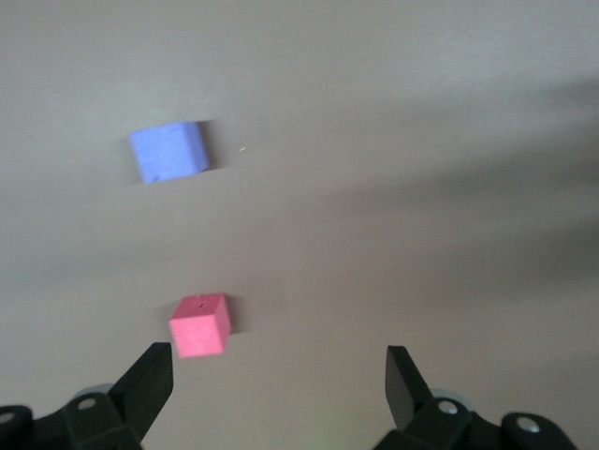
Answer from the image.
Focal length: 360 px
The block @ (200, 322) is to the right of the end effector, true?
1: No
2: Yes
1: No
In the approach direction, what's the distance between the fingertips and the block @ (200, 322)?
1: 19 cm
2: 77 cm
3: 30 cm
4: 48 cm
3: 30 cm
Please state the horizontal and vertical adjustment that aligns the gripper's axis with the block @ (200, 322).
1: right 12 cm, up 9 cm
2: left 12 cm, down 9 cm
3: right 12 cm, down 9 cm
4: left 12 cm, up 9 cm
2: left 12 cm, down 9 cm
